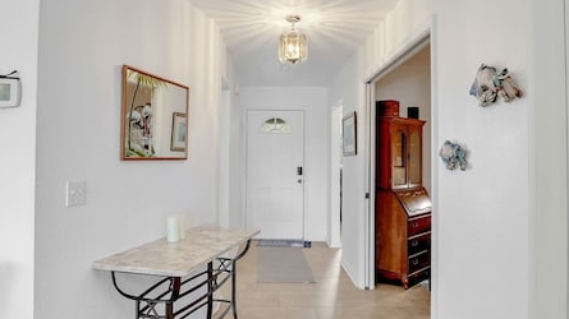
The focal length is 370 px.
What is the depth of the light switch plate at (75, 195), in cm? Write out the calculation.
Opposite edges: (75, 180), (75, 206)
Real size ≈ 12.0 cm
Size in pixels = 206 - 180 = 26 px
Depth = focal length · real size / size in pixels = 370 · 12.0 / 26 = 170.8 cm
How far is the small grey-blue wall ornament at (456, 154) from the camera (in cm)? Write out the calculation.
Opposite edges: (454, 140), (454, 170)
Real size ≈ 14.5 cm
Size in pixels = 170 - 140 = 30 px
Depth = focal length · real size / size in pixels = 370 · 14.5 / 30 = 178.8 cm
